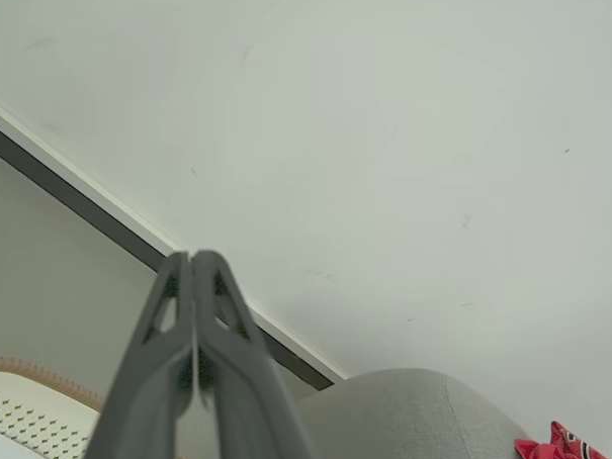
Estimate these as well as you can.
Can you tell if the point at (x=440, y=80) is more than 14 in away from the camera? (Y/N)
Y.
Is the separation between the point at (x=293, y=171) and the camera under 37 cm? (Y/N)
N.
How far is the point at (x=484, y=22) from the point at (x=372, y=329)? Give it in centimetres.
54
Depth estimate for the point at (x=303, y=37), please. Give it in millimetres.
623
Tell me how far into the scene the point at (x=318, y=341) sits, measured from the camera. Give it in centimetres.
97
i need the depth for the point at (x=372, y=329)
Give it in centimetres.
96
